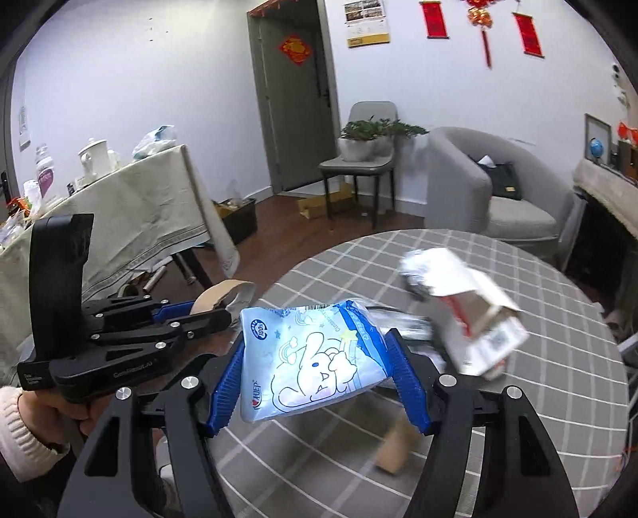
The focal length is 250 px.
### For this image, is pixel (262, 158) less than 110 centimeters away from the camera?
No

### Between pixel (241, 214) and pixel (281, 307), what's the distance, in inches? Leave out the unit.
55.8

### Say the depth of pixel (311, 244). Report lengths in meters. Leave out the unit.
1.447

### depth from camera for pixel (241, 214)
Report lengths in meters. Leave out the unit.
1.542

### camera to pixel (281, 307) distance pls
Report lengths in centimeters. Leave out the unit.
26.9

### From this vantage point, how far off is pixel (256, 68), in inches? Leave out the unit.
65.8

